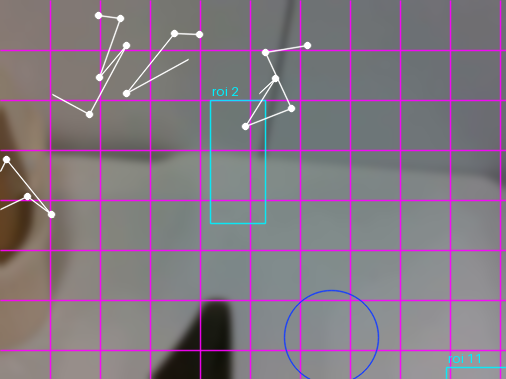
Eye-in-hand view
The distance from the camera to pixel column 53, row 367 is 47.3 cm.
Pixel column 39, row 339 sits 49.3 cm from the camera.
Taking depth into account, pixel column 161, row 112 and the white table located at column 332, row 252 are 30.6 cm apart.
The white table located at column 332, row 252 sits 62.9 cm from the camera.
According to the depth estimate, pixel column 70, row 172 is 67.7 cm from the camera.
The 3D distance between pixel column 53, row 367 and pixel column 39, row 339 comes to 3.7 cm.
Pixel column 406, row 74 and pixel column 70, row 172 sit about 47.4 cm from each other.
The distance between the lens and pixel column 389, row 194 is 72.8 cm.
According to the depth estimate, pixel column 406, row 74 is 63.4 cm from the camera.
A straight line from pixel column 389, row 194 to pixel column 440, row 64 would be 19.9 cm long.
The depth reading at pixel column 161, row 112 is 68.0 cm.
